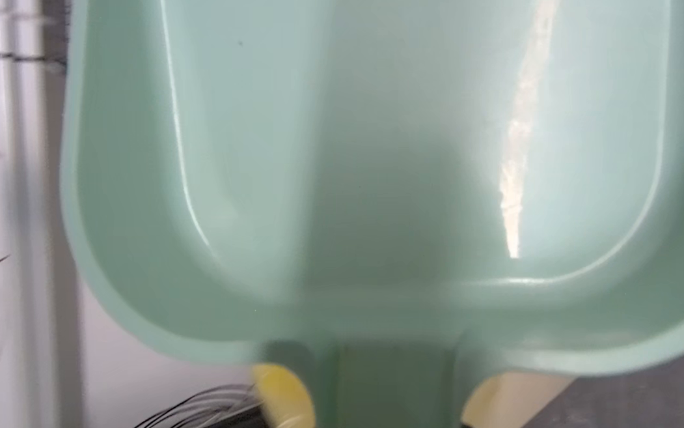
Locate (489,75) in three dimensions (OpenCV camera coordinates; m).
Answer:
(0.036, -0.031, 0.101)

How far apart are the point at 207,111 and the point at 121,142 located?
0.071 ft

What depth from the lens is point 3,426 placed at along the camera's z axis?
48.7 cm

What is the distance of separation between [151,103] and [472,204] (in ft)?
0.281

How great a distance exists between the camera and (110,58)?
109mm

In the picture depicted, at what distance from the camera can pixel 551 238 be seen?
0.099 metres

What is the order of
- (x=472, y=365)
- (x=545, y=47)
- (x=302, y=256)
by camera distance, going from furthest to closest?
(x=302, y=256)
(x=545, y=47)
(x=472, y=365)

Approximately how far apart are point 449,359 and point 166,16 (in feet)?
0.352

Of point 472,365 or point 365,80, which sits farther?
point 365,80

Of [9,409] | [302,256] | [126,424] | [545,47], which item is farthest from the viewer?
[126,424]

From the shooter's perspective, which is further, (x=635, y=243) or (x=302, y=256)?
(x=302, y=256)

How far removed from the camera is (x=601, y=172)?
0.095 meters

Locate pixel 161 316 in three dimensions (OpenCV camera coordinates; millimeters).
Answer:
(-36, 19, 96)

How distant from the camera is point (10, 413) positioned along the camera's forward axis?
0.487 metres

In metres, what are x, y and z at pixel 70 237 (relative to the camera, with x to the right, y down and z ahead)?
(-0.055, 0.004, 0.099)

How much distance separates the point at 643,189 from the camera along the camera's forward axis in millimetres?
92

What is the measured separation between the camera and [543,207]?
0.099 metres

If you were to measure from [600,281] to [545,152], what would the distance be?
0.030 metres

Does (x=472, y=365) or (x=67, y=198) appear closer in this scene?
(x=472, y=365)

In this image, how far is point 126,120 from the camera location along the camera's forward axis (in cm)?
11.3

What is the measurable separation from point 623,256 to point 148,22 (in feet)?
0.425

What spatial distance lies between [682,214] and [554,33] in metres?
0.047

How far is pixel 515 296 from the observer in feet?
0.330
